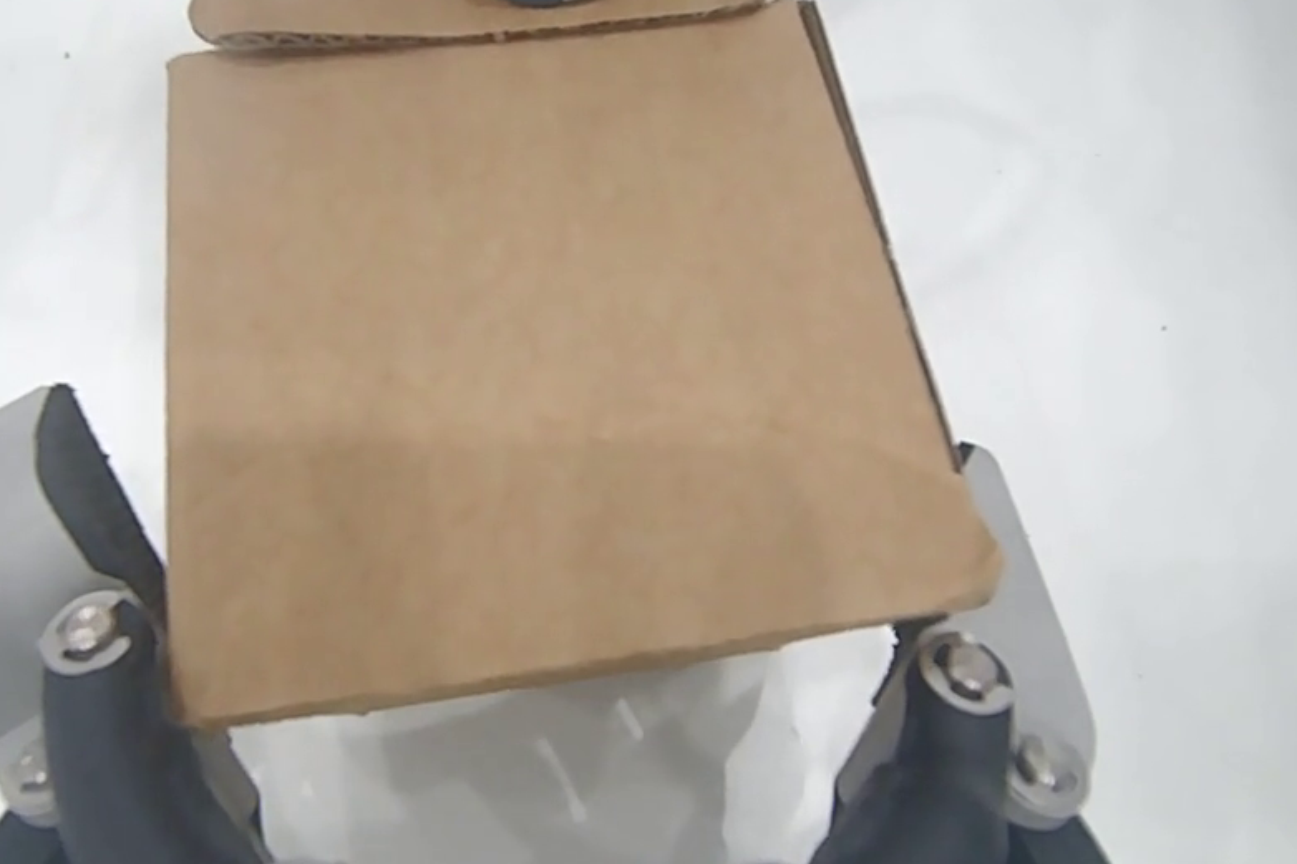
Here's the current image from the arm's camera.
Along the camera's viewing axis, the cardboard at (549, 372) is 91 mm out.
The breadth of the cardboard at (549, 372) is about 86 mm.
